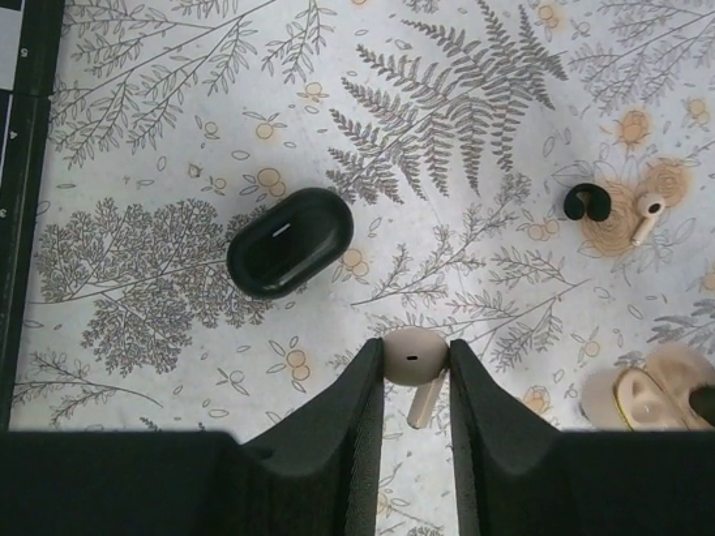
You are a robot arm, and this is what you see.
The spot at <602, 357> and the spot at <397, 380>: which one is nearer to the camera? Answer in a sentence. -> In this photo, of the spot at <602, 357> and the spot at <397, 380>, the one closer to the camera is the spot at <397, 380>.
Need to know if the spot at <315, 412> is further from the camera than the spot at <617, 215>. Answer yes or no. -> No
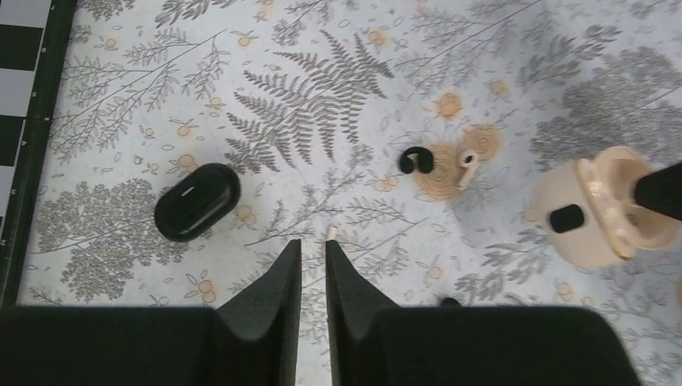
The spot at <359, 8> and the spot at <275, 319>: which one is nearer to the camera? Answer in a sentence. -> In this photo, of the spot at <359, 8> and the spot at <275, 319>, the one closer to the camera is the spot at <275, 319>.
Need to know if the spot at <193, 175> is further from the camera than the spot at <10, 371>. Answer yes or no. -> Yes
